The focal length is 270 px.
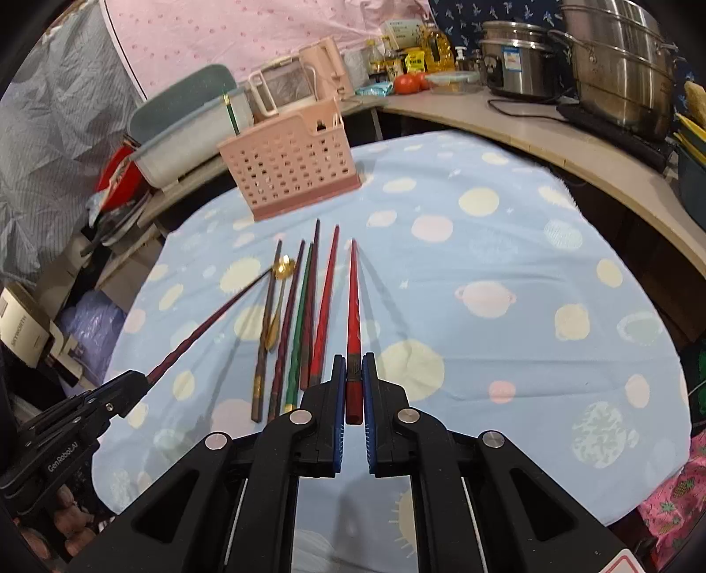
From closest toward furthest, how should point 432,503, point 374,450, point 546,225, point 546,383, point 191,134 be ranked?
point 432,503, point 374,450, point 546,383, point 546,225, point 191,134

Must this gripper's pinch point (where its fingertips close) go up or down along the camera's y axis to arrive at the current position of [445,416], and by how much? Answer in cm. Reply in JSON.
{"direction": "down", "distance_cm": 4.3}

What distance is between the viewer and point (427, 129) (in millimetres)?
604

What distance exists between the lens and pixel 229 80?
1.983ft

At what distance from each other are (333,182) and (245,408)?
0.331 meters

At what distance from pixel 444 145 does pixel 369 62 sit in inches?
32.63

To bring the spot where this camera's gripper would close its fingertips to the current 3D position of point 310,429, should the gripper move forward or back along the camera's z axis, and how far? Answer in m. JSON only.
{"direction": "back", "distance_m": 0.059}

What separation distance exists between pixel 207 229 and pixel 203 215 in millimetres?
93

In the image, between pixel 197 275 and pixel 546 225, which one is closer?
pixel 546 225

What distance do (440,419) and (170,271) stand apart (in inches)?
18.68

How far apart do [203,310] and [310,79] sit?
84.4 cm

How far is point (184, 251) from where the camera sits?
1.437ft

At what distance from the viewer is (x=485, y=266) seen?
9.27 inches

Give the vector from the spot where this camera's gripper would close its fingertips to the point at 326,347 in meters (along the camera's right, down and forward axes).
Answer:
(-0.025, 0.006, 0.096)

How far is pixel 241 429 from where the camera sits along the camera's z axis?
0.629 feet

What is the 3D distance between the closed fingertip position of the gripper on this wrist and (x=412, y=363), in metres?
0.078

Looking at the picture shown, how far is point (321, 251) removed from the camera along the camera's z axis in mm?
312

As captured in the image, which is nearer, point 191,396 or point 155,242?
point 191,396

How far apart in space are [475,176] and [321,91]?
28.23 inches

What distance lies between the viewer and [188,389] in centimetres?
23.1

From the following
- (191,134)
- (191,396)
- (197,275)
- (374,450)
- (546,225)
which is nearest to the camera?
(374,450)

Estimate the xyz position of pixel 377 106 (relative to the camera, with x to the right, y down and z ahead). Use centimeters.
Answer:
(6.7, -56.6, 66.7)

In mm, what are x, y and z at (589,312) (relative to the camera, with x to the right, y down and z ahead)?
(203, 13, 172)

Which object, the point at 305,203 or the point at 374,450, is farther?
the point at 305,203

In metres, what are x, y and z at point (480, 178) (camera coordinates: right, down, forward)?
(0.172, -0.162, 0.323)

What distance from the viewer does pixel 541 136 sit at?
0.347 metres

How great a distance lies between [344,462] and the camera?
0.158 m
